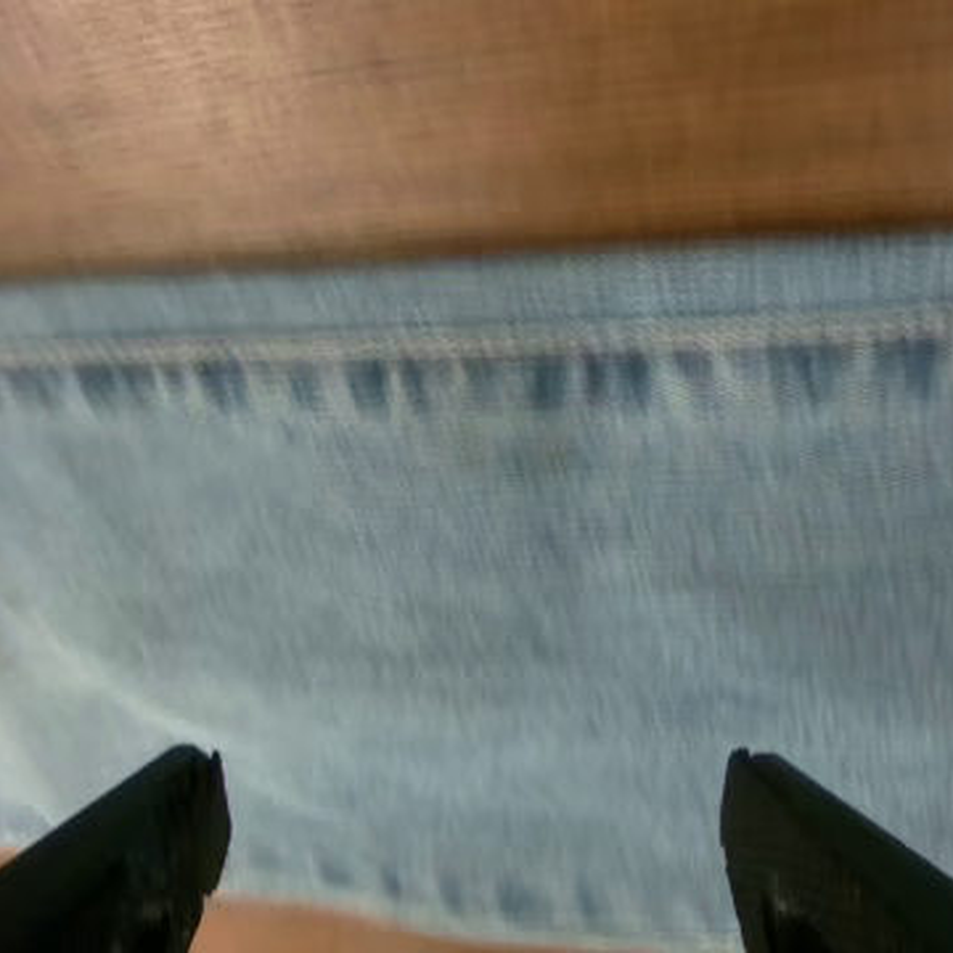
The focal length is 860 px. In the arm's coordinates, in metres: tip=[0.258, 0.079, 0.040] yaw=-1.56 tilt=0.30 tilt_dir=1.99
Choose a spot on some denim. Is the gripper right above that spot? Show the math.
Denim: pixel (467, 533)
Where the gripper would land: (563, 530)
Gap right in the picture: about -0.016 m
Gap up in the picture: about -0.004 m
Picture right, in the arm's axes = (cos(yaw), sin(yaw)) = (cos(-1.56), sin(-1.56)) = (0.011, -1.000)
Picture up, in the arm's axes = (-sin(yaw), cos(yaw)) = (1.000, 0.011)
Move = gap right * picture right + gap up * picture up = -0.016 * (0.011, -1.000) + (-0.004) * (1.000, 0.011) = (-0.004, 0.016) m
New position = tip + move = (0.258, 0.079) + (-0.004, 0.016) = (0.254, 0.095) m
Length of the move = sqrt((-0.004)^2 + 0.016^2) = 0.016 m
Lined up (within 0.02 m)? 0.016 < 0.02, so yes
